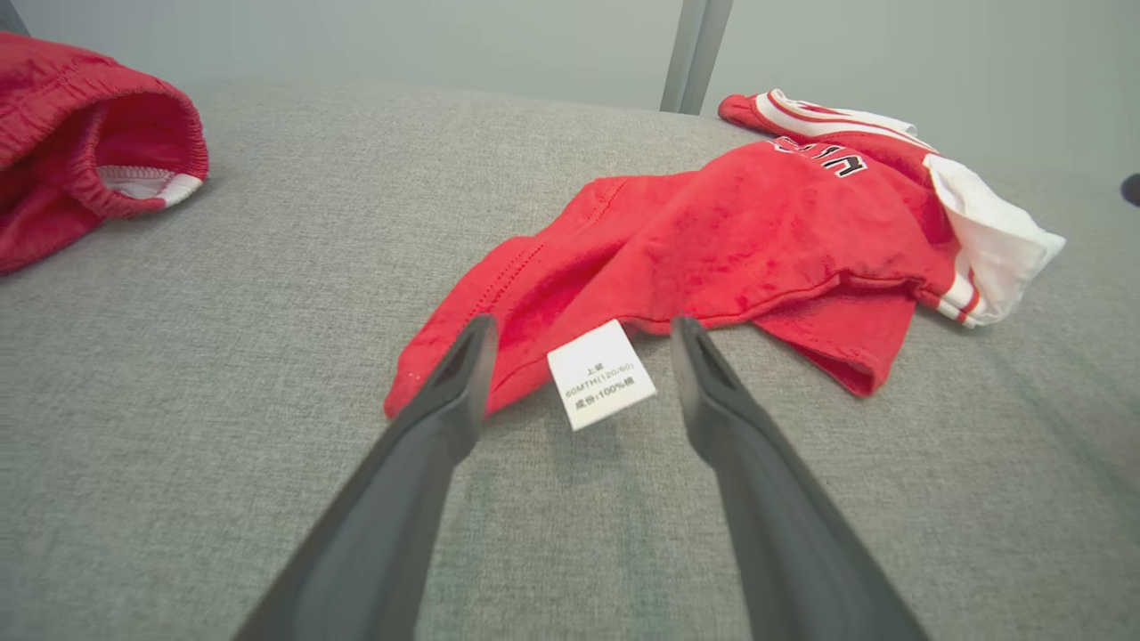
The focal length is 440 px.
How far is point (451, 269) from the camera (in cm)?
19.9
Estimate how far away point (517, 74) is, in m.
0.649
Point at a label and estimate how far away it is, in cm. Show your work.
Location: (603, 384)
Edge pixels: (559, 392), (636, 356)
Size in the image = sqrt((636 - 559)**2 + (392 - 356)**2) = 85 px
Actual size ~ 2.5 cm
Distance = focal length * actual size / size in the image = 440 * 2.5 / 85 = 12.9 cm
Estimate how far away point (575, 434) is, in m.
0.152
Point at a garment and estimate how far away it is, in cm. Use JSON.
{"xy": [833, 228], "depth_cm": 19.7}
